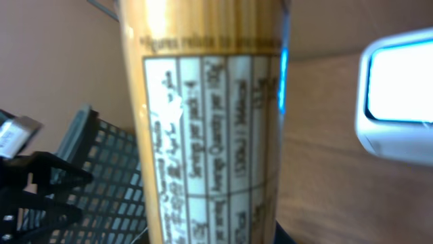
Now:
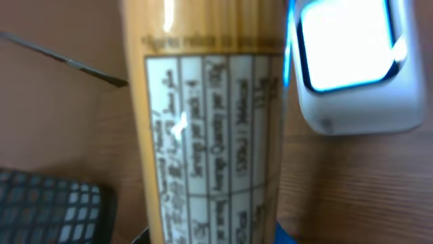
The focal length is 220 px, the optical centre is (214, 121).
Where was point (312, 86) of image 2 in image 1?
[369, 112]
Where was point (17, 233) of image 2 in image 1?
[101, 184]
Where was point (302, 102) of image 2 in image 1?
[357, 124]
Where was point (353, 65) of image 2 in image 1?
[413, 101]
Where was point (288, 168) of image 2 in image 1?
[332, 179]
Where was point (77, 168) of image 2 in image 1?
hidden
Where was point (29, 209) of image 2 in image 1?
[110, 168]
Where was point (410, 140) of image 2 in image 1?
out of view
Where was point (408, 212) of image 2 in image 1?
out of view
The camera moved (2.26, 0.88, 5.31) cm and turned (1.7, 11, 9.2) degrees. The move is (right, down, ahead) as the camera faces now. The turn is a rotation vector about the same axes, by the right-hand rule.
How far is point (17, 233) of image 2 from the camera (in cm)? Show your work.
Match in image 1: (101, 184)
Lens distortion: small
Without the rotation = (101, 184) rotated by (-1.7, -11, -9.2) degrees = (54, 223)
Parallax in x = 54 − 17 = 37 px
Pixels from centre = 54 − 214 = -160 px
Depth = (focal length × move right − pixels from centre × move ahead) / parallax = (220 × 2.26 − (-160) × 5.31) / 37 = (497.2 − (-849.6)) / 37 = 1346.8 / 37 = 36.4 cm
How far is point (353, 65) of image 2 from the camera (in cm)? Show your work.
Match in image 1: (413, 101)
Lens distortion: small
Without the rotation = (413, 101) rotated by (-1.7, -11, -9.2) degrees = (342, 86)
Parallax in y = 86 − 65 = 21 px
Pixels from centre = 86 − 121 = -35 px
Depth = (focal length × move down − pixels from centre × move ahead) / parallax = (220 × 0.88 − (-35) × 5.31) / 21 = (193.6 − (-185.85)) / 21 = 379.45 / 21 = 18.1 cm
